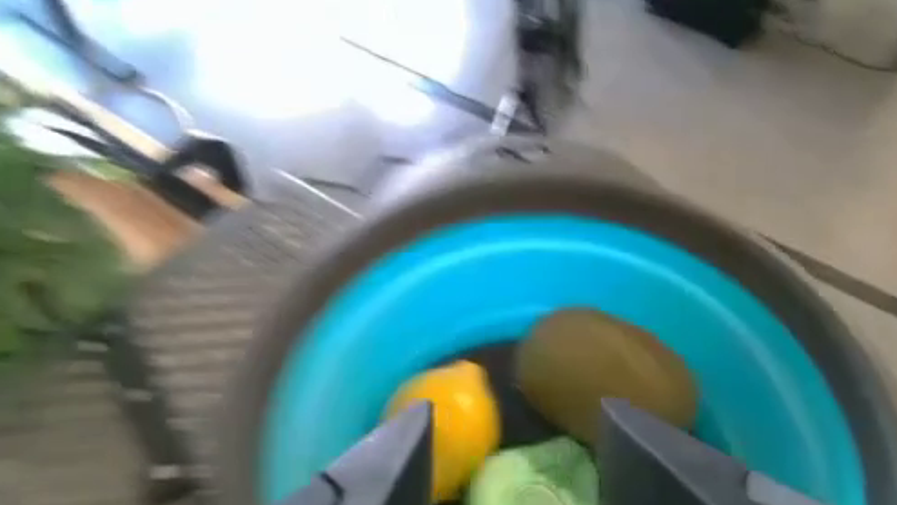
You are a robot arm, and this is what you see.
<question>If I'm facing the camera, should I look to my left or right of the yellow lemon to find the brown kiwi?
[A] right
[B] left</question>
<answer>B</answer>
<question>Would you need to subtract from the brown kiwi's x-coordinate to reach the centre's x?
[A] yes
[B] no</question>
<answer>A</answer>
